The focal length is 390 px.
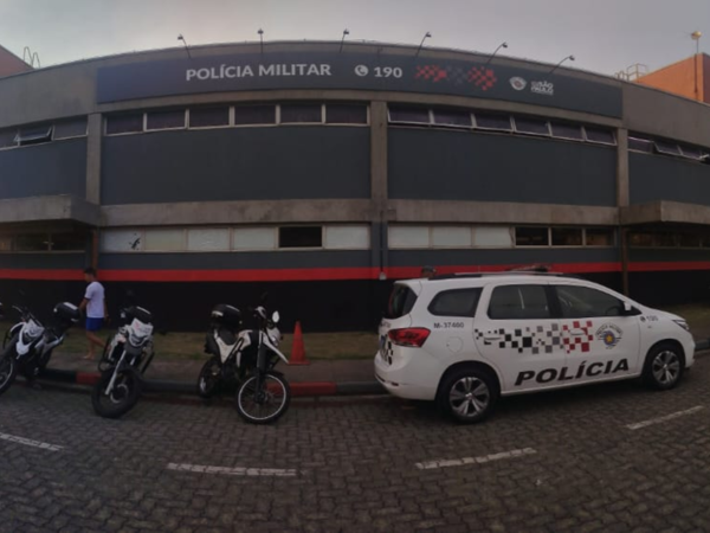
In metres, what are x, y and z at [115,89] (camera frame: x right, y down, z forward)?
(-7.12, -5.25, 11.33)

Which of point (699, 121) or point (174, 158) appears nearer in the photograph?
point (174, 158)

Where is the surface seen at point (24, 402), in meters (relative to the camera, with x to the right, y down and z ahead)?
(-4.64, 1.90, 5.31)

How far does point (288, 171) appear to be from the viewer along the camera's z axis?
10.9m

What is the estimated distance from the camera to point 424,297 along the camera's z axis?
480 centimetres

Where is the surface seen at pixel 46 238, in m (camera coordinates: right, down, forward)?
(-9.68, -0.87, 11.89)

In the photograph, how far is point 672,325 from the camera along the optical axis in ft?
18.6

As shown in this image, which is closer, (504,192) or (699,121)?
(504,192)

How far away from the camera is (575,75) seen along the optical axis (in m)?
13.2

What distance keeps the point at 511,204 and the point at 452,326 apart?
28.4ft

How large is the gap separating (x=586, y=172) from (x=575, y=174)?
505mm

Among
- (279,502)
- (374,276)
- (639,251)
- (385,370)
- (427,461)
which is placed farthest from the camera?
(639,251)

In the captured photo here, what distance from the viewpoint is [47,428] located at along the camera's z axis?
4.36 m

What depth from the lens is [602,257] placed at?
1350cm

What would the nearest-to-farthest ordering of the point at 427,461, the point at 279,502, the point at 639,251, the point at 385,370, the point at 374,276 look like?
the point at 279,502 < the point at 427,461 < the point at 385,370 < the point at 374,276 < the point at 639,251

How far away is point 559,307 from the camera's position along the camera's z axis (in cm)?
511

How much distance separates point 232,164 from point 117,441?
839cm

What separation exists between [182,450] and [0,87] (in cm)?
1555

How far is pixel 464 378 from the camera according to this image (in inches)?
181

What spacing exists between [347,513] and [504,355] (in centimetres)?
274

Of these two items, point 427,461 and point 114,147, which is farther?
point 114,147

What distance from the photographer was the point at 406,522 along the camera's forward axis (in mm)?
2720

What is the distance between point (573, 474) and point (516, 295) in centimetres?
219
